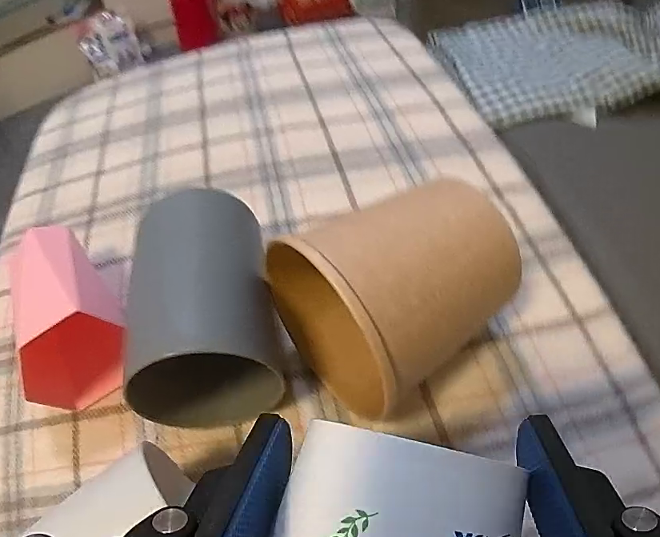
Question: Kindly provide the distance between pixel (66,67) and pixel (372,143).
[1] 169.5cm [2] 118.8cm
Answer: [1]

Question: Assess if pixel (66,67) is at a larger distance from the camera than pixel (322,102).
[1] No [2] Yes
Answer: [2]

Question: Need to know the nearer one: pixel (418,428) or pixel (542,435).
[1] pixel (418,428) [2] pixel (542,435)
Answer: [2]

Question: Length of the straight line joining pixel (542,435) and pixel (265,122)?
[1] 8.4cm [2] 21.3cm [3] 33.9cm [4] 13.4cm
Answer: [3]

